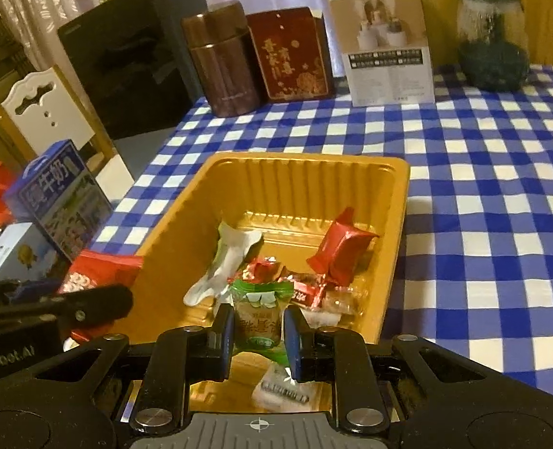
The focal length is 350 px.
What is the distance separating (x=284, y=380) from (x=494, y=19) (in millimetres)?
542

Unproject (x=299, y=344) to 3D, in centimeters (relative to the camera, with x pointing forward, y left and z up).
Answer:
(9.9, -0.7, -3.4)

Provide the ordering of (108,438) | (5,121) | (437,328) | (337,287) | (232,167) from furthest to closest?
(5,121), (232,167), (337,287), (437,328), (108,438)

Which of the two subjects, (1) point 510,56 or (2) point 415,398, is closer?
(2) point 415,398

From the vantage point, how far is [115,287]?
17.2cm

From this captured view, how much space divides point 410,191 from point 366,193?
0.225 ft

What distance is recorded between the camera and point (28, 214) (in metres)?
0.71

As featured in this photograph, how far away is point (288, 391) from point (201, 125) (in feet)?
1.66

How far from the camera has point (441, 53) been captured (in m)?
0.56

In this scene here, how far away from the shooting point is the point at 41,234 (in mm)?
731

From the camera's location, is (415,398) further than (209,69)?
No

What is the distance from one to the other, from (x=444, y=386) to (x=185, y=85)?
86.0 centimetres

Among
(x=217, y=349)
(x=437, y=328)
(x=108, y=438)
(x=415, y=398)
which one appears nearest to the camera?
(x=108, y=438)

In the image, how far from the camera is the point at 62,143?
2.635ft

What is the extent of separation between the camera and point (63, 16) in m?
1.41

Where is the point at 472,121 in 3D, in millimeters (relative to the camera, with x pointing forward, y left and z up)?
(435, -274, 142)

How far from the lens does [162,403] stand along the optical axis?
60 mm

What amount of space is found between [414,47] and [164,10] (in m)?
0.57

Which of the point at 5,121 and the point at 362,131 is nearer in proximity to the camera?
the point at 362,131

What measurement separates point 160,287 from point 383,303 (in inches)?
7.69

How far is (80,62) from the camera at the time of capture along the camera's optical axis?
0.79 metres

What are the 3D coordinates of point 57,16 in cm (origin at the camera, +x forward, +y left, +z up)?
(140.7, 113.8, 110.9)

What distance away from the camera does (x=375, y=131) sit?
0.48 m
